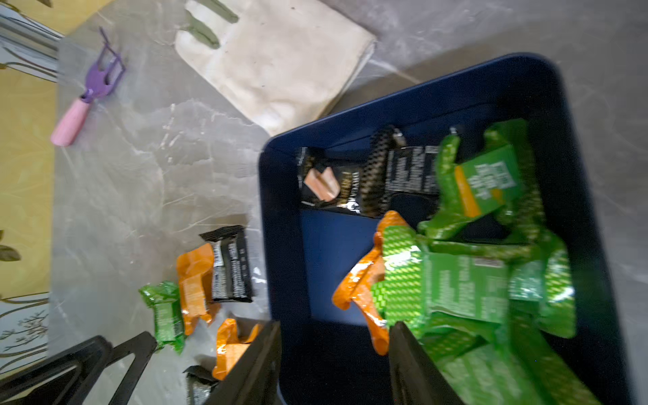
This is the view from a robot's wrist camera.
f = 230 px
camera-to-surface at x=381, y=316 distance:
0.164 metres.
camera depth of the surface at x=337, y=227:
0.208 metres.
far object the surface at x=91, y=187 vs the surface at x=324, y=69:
The surface at x=91, y=187.
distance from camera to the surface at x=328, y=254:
0.211 metres.
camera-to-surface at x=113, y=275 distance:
0.360 metres.
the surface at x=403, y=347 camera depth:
0.072 metres.
